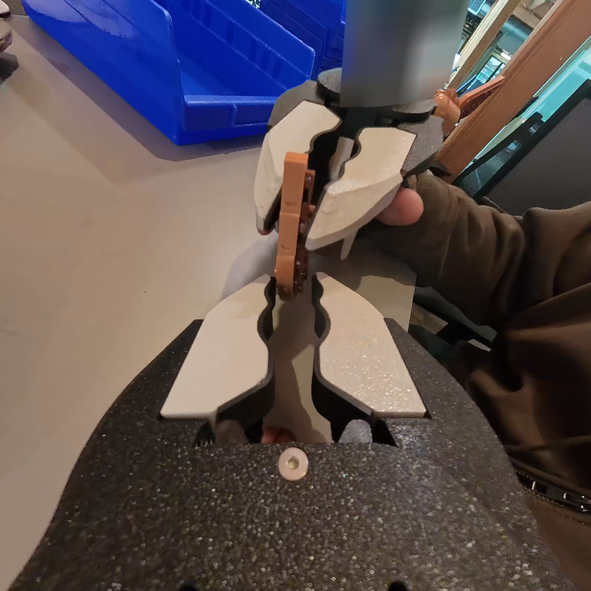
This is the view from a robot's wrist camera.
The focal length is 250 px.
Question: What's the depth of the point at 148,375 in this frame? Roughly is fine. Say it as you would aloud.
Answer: seven centimetres

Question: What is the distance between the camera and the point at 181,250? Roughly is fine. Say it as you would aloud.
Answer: twenty centimetres

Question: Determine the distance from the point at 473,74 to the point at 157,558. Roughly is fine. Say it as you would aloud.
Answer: six hundred seventy-seven centimetres

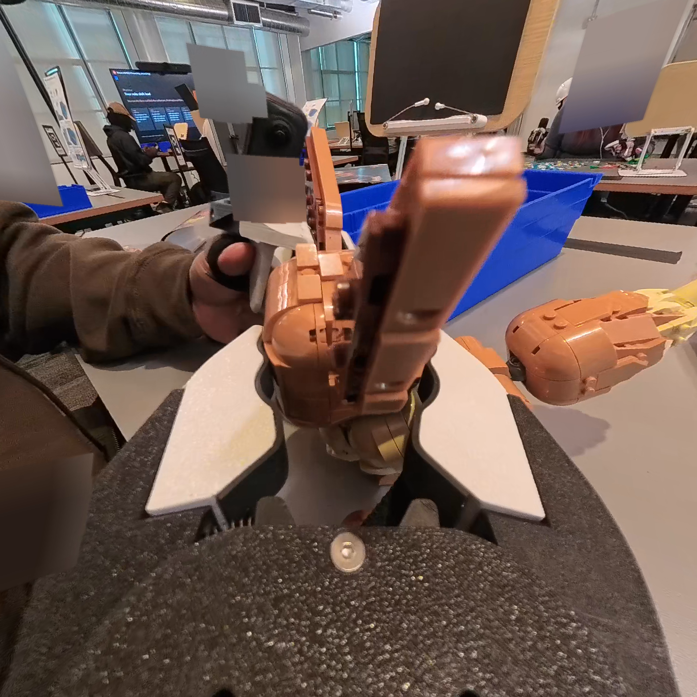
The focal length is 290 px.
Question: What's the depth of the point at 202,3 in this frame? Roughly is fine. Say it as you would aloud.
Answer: four hundred eighty-seven centimetres

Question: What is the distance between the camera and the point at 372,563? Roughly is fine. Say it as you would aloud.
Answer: five centimetres

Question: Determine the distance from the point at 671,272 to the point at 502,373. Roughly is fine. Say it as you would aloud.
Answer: forty centimetres

